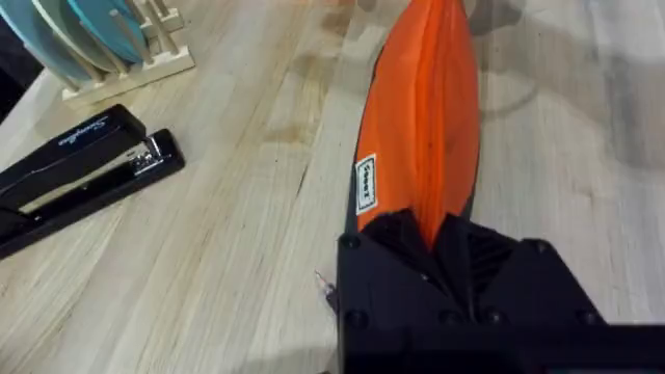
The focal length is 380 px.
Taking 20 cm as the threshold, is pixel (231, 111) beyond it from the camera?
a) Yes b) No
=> a) Yes
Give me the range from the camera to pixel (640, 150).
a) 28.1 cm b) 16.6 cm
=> a) 28.1 cm
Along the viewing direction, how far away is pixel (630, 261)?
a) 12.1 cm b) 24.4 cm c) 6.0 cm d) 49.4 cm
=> b) 24.4 cm
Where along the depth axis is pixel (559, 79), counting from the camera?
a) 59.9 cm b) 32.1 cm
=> b) 32.1 cm
